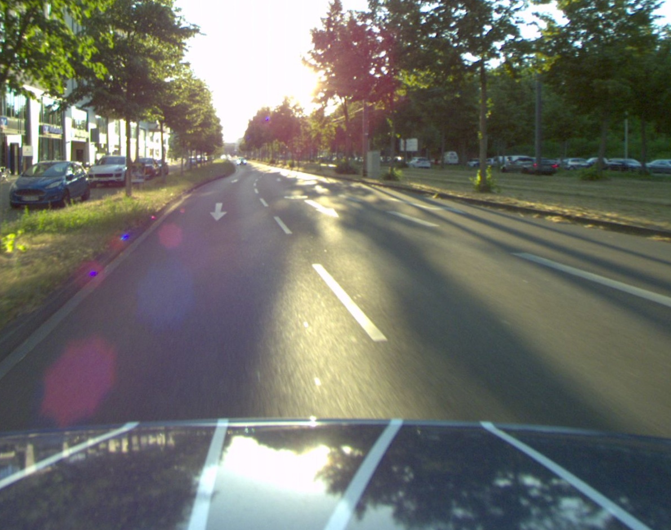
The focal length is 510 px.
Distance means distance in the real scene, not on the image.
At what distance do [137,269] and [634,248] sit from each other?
811cm

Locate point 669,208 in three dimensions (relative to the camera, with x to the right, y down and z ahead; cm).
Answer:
(874, -176, 1628)

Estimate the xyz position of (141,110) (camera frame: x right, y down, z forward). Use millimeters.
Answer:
(-6127, -4764, 14807)

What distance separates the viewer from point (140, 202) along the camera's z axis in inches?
562

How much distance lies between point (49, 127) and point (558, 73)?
3907cm

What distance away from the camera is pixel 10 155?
3273cm

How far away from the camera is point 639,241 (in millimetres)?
10478

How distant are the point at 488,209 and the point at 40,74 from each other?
1225 cm

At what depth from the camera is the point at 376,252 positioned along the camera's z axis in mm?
9062

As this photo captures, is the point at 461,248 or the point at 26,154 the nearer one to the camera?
the point at 461,248

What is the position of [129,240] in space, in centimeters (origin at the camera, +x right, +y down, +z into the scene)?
(-392, -40, 923)

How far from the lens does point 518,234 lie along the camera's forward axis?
36.9 ft

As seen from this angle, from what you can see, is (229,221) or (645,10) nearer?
(229,221)

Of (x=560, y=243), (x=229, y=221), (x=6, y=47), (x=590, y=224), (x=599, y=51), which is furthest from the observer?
(x=599, y=51)

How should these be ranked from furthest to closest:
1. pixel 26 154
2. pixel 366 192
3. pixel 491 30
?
1. pixel 26 154
2. pixel 366 192
3. pixel 491 30

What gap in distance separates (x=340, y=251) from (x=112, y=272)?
3851 millimetres

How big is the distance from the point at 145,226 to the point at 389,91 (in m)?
17.6

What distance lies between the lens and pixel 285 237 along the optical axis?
10682mm

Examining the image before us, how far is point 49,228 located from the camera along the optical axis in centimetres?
936

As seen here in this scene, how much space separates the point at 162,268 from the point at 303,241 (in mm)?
3125

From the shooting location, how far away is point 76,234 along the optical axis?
9.12m

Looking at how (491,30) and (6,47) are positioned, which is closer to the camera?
(6,47)

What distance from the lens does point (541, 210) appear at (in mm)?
13500
